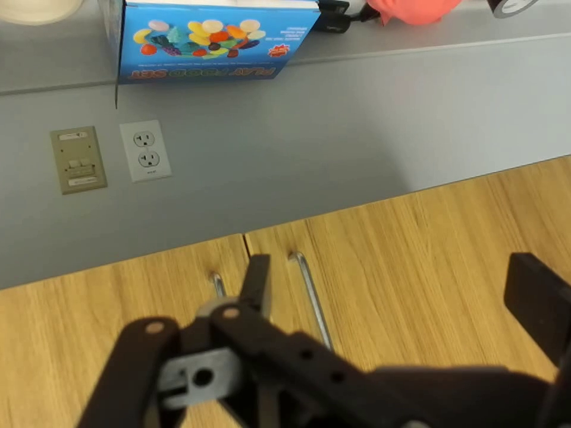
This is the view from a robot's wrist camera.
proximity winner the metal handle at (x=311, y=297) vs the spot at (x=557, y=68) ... metal handle at (x=311, y=297)
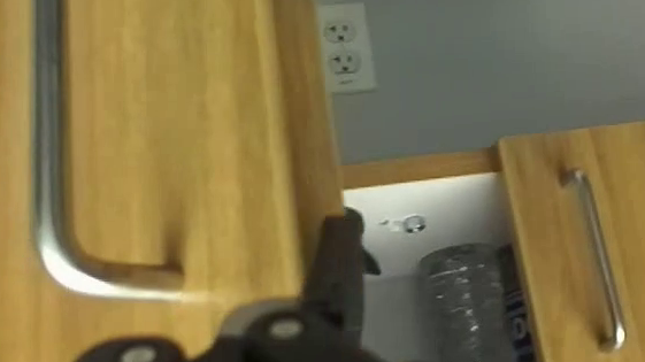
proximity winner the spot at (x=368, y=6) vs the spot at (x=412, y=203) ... spot at (x=412, y=203)
